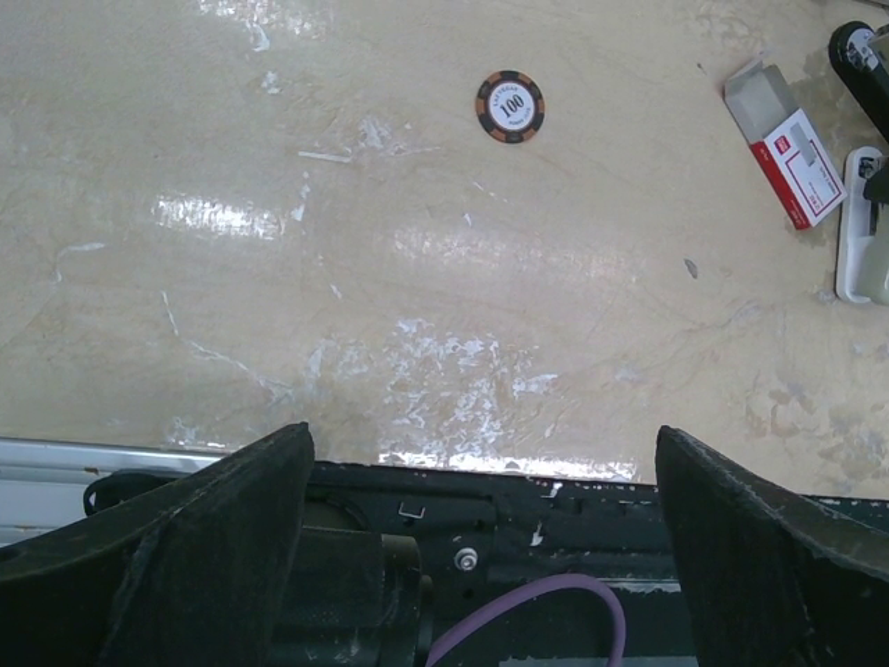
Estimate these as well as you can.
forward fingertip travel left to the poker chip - 24 cm.
